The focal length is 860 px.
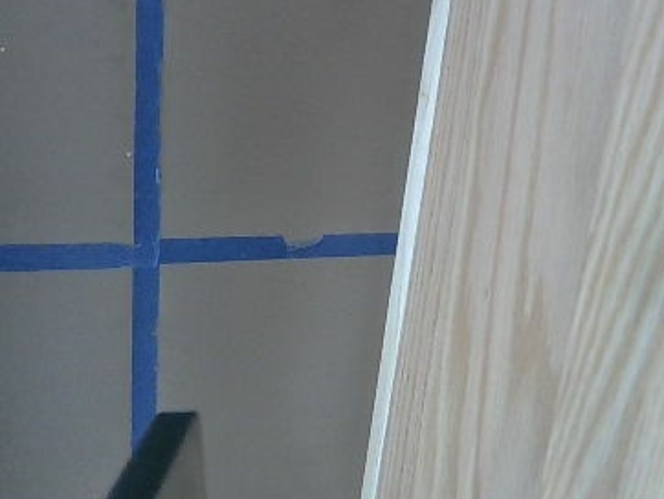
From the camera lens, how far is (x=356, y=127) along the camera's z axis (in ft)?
1.128

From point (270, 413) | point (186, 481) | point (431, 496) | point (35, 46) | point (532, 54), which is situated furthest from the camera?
point (270, 413)

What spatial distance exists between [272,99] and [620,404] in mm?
176

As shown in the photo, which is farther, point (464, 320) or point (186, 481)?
point (464, 320)

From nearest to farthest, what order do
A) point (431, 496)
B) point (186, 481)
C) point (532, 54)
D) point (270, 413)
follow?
point (186, 481) → point (532, 54) → point (431, 496) → point (270, 413)

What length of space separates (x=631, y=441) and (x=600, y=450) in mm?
14

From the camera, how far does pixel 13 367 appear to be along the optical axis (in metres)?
0.326

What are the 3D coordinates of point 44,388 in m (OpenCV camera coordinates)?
(-0.107, 0.052, 0.332)

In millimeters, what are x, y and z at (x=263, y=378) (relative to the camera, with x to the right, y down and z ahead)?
(-28, 53, 359)

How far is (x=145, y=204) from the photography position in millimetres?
326

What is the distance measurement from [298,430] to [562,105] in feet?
0.615

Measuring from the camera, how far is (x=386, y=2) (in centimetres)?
33.5

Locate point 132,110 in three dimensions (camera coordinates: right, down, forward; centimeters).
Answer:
(-7.2, -5.0, 31.6)

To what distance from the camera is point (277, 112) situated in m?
0.332

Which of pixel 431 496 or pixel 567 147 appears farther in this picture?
pixel 431 496

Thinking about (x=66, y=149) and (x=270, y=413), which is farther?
(x=270, y=413)

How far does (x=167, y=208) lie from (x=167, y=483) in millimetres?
213

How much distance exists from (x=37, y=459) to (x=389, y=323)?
0.148m

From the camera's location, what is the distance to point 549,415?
0.838 feet

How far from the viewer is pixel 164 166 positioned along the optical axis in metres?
0.324

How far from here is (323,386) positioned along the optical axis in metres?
0.369

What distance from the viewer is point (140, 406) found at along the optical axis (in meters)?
0.346

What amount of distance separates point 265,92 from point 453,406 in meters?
0.137
